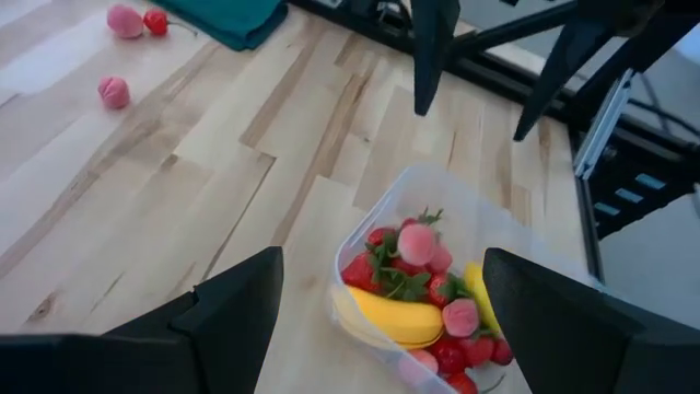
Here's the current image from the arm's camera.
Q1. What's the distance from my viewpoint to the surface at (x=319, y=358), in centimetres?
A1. 26.9

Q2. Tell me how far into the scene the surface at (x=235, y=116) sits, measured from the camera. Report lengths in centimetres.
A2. 37.4

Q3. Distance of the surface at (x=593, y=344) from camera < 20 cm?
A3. Yep

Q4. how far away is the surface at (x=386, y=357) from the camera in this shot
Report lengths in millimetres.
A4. 269

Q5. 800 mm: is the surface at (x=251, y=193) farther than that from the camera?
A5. Nope

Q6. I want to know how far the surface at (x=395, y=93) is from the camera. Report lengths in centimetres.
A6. 47.4

